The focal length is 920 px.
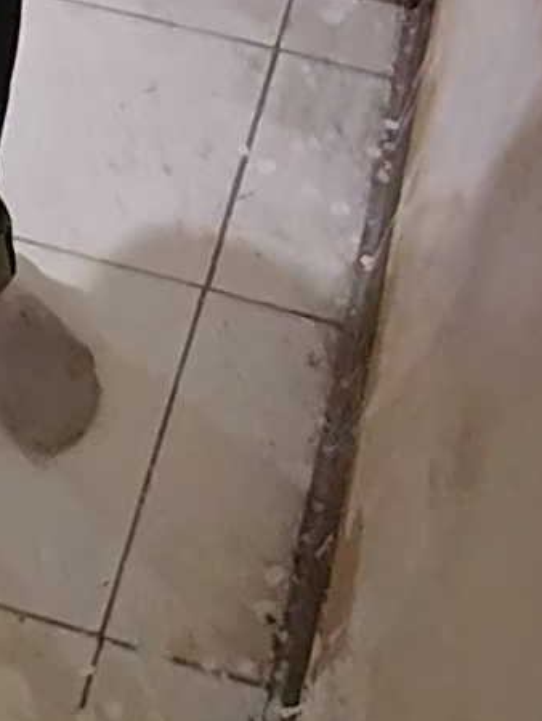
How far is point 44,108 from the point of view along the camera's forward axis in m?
0.86

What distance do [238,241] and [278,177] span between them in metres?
0.09

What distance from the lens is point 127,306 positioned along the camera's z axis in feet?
2.62

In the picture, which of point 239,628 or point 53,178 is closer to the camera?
point 239,628

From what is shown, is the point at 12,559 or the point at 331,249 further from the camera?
the point at 331,249

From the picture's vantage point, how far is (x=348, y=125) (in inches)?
36.67

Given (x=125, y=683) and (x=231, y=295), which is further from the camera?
(x=231, y=295)

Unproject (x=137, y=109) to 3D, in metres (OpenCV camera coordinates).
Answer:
(-0.135, -0.254, 0.897)

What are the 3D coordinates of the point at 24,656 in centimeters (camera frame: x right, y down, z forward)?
(-17.9, 21.2, 67.4)

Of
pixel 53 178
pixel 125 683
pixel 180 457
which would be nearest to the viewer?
pixel 125 683

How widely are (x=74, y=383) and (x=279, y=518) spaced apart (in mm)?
199

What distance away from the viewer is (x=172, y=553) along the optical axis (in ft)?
2.38

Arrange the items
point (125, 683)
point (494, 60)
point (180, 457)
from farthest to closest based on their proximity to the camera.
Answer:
point (180, 457) > point (125, 683) > point (494, 60)

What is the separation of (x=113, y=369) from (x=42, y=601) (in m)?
0.19

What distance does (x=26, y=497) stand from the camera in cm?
72.1

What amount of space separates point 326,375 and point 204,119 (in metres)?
0.30

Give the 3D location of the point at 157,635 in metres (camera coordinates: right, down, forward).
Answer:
(-0.085, 0.200, 0.695)

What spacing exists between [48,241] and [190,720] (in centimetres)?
41.1

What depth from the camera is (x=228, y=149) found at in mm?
900

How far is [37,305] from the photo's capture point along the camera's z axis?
773mm

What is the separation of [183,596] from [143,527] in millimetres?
60

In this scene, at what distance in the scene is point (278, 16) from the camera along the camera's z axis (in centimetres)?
98.2

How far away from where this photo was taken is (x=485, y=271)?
424 millimetres
